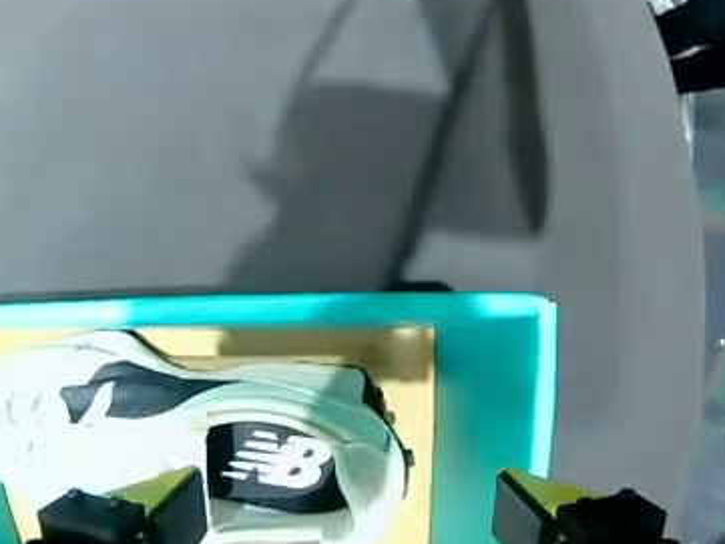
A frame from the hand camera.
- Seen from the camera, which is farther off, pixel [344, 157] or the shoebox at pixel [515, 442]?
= pixel [344, 157]
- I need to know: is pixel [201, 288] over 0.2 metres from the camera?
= Yes
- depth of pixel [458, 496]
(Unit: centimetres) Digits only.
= 21.4
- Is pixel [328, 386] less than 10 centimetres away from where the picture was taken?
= No
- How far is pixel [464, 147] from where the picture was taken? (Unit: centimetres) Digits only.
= 29.1
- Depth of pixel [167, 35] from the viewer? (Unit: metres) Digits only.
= 0.274
